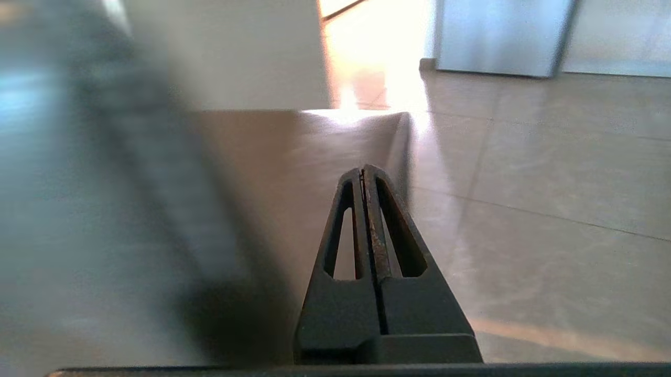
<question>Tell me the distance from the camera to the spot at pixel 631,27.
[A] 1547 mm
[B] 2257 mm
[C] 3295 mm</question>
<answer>A</answer>
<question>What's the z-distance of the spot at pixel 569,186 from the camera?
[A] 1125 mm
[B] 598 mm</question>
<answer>A</answer>
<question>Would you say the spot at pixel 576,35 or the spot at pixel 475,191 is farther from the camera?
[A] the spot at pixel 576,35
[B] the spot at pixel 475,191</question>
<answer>A</answer>
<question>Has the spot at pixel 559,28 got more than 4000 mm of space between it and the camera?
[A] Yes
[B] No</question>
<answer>B</answer>
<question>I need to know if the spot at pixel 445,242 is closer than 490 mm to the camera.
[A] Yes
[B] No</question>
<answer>B</answer>
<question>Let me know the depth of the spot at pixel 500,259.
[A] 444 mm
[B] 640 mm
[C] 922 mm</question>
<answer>C</answer>
